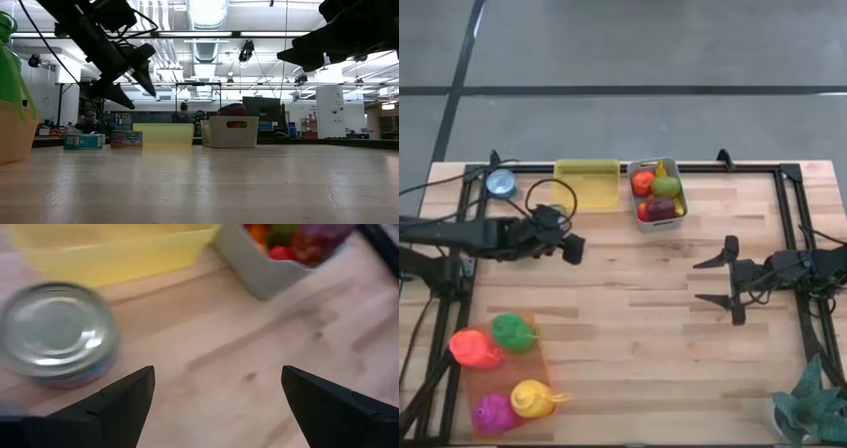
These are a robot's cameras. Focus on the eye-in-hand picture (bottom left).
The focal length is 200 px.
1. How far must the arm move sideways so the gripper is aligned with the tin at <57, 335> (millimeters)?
left: 116
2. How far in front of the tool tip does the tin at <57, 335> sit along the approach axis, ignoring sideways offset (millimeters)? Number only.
42
